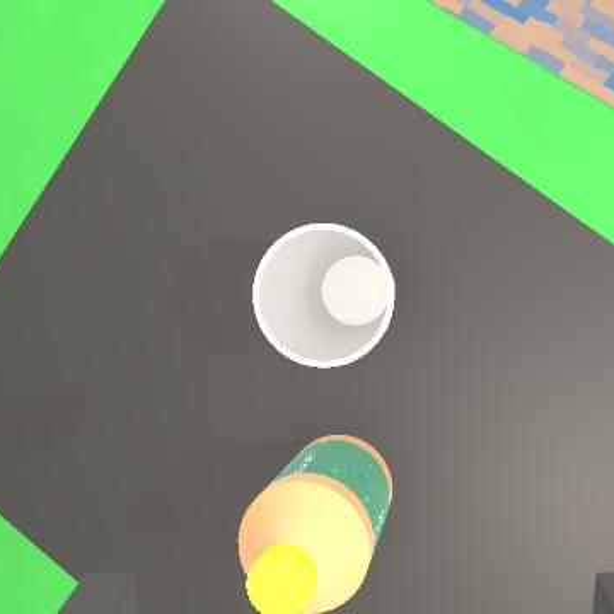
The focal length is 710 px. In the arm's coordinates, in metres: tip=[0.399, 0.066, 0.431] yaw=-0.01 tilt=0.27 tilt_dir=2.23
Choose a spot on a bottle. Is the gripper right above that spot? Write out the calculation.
Bottle: pixel (316, 527)
Going straight down, the gripper lands at: (441, 364)
Error right in the picture: about -0.054 m
Error up in the picture: about -0.065 m
Picture right, in the arm's axes = (cos(yaw), sin(yaw)) = (cos(-0.01), sin(-0.01)) = (1.000, -0.010)
Picture up, in the arm's axes = (-sin(yaw), cos(yaw)) = (0.010, 1.000)
Move = error right * picture right + error up * picture up = -0.054 * (1.000, -0.010) + (-0.065) * (0.010, 1.000) = (-0.055, -0.064) m
New position = tip + move = (0.399, 0.066) + (-0.055, -0.064) = (0.344, 0.002) m
Length of the move = sqrt((-0.055)^2 + (-0.064)^2) = 0.084 m
Lined up (within 0.02 m)? 0.084 >= 0.02, so no
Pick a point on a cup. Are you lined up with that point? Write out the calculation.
Cup: pixel (323, 295)
Going straight down, the gripper lands at: (441, 364)
Error right in the picture: about -0.075 m
Error up in the picture: about 0.043 m
Picture right, in the arm's axes = (cos(yaw), sin(yaw)) = (cos(-0.01), sin(-0.01)) = (1.000, -0.010)
Picture up, in the arm's axes = (-sin(yaw), cos(yaw)) = (0.010, 1.000)
Move = error right * picture right + error up * picture up = -0.075 * (1.000, -0.010) + 0.043 * (0.010, 1.000) = (-0.075, 0.044) m
New position = tip + move = (0.399, 0.066) + (-0.075, 0.044) = (0.324, 0.110) m
Length of the move = sqrt((-0.075)^2 + 0.044^2) = 0.087 m
Lined up (within 0.02 m)? 0.087 >= 0.02, so no
